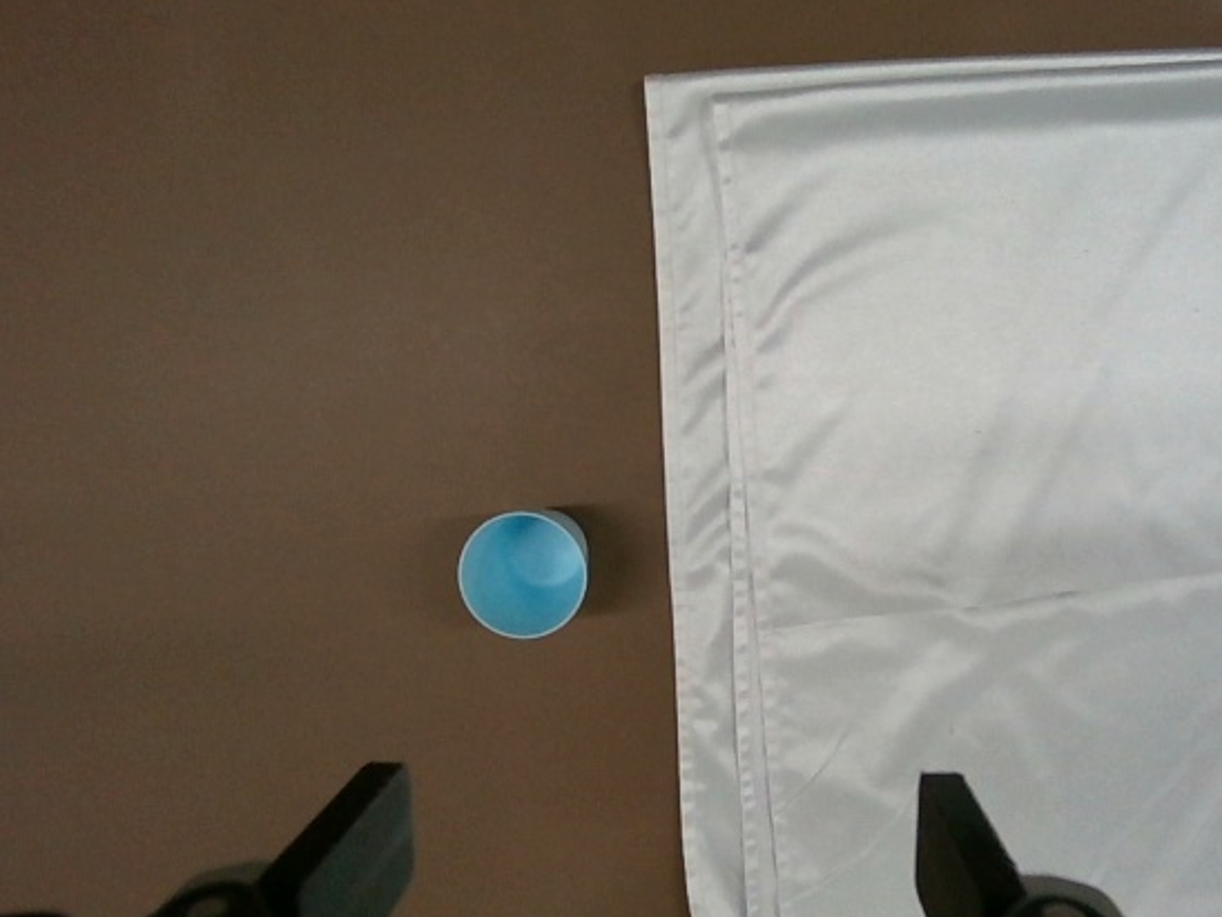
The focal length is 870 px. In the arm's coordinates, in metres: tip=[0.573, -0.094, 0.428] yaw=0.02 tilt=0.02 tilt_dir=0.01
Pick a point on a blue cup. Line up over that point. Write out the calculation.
Blue cup: at (525, 576)
Going straight down, the gripper lands at: (692, 520)
Offset right in the picture ≈ -0.115 m
Offset up in the picture ≈ -0.036 m
Picture right, in the arm's axes = (cos(yaw), sin(yaw)) = (cos(0.02), sin(0.02)) = (1.000, 0.020)
Picture up, in the arm's axes = (-sin(yaw), cos(yaw)) = (-0.020, 1.000)
Move = offset right × picture right + offset up × picture up = -0.115 × (1.000, 0.020) + (-0.036) × (-0.020, 1.000) = (-0.114, -0.038) m
Target = tip + move = (0.573, -0.094) + (-0.114, -0.038) = (0.459, -0.132) m
Distance to move = √((-0.114)² + (-0.038)²) = 0.120 m
Lined up before the move (within 0.02 m)? 0.120 ≥ 0.02, so no
